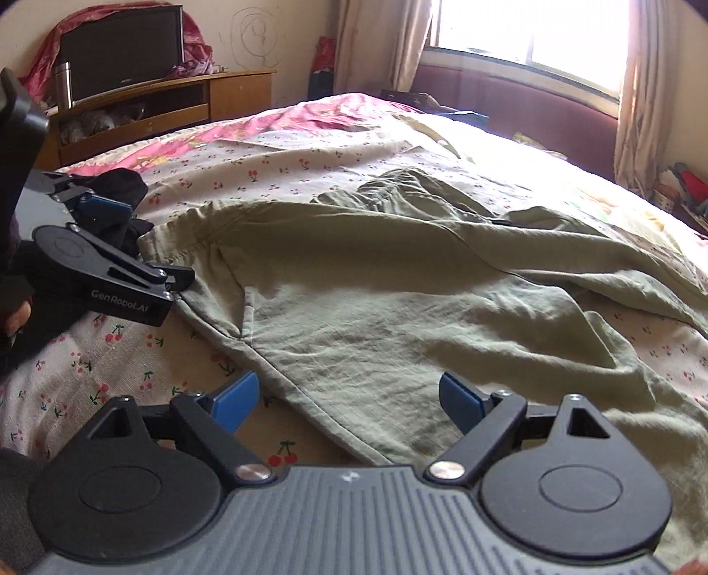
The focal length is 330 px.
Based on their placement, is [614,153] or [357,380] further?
[614,153]

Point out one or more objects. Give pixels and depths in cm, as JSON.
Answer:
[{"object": "wooden TV stand", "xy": [168, 102], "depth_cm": 99.5}, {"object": "pants", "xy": [398, 301], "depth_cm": 21.7}]

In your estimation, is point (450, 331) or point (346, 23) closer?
point (450, 331)

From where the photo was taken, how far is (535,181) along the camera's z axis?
54.3 cm

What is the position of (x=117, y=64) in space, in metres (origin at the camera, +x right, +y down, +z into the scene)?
(-1.002, -1.007, 0.880)

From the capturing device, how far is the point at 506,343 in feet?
0.620

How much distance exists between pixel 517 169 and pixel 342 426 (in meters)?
0.662

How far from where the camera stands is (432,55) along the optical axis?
1.717m

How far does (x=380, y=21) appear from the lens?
160.8cm

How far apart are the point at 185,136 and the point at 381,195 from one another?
60.6cm

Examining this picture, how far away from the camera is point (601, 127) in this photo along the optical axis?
4.240 feet

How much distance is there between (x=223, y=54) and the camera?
141.7 cm

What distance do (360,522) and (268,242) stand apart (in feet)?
0.751

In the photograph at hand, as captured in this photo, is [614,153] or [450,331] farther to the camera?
[614,153]

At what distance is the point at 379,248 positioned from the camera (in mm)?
248

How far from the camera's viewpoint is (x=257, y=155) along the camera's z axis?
393mm

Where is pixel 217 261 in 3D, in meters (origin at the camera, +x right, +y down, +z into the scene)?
(-0.103, -0.028, 0.243)

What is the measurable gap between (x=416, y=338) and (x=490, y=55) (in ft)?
7.998
